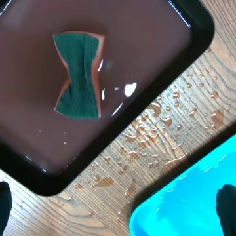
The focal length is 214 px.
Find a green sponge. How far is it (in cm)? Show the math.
Location: (79, 74)
Edge pixels: (78, 31), (78, 118)
Size in the image = 118 - 31 = 87 px
Physical size ≈ 9.0 cm
Distance from the camera = focal length × physical size / size in the image = 214 × 9.0 / 87 = 22.1 cm
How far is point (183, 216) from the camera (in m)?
0.323
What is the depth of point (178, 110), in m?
0.275
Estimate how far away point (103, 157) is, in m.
0.286
